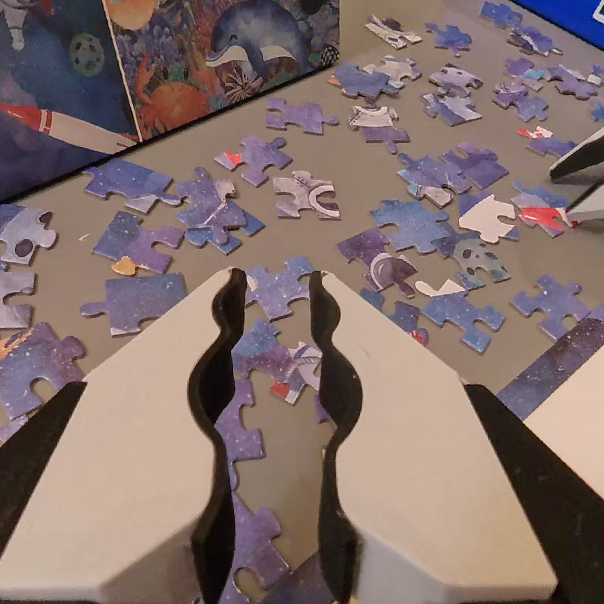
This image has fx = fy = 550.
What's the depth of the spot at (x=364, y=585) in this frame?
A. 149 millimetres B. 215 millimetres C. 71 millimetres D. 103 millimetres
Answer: C
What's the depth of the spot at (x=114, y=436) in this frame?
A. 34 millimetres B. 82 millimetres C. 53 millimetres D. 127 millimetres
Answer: B
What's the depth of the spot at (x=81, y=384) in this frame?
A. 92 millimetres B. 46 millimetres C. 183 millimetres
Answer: A
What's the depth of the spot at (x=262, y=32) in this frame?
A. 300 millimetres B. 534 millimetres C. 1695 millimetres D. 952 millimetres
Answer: A
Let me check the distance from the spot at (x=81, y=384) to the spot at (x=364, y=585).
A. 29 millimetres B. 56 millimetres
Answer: B
